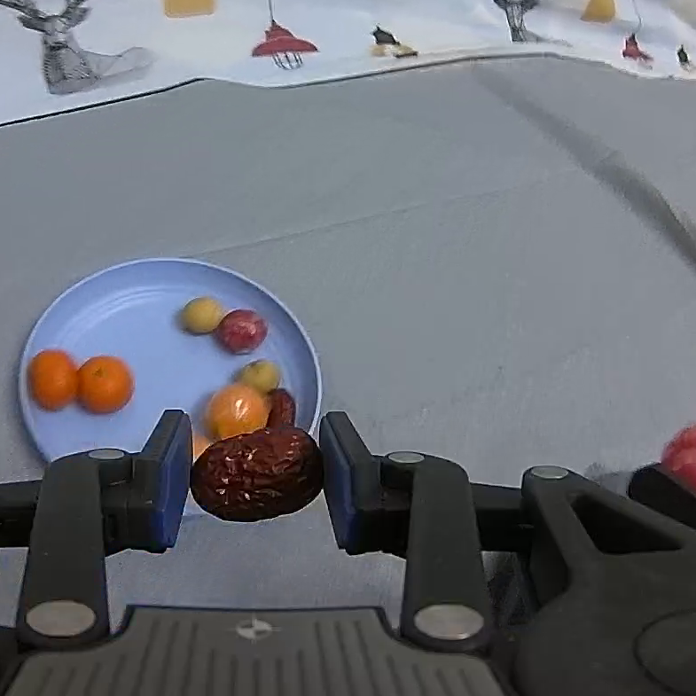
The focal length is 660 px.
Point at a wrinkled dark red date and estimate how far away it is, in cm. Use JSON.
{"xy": [257, 473], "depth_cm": 13.2}
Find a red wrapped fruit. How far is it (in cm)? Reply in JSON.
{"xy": [239, 331], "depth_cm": 45.3}
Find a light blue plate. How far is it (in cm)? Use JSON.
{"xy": [101, 313], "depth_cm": 46.2}
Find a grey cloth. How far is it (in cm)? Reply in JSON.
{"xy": [455, 252], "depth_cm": 55.9}
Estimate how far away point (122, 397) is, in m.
0.41
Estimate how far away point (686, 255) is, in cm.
59.2
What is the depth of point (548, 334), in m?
0.51
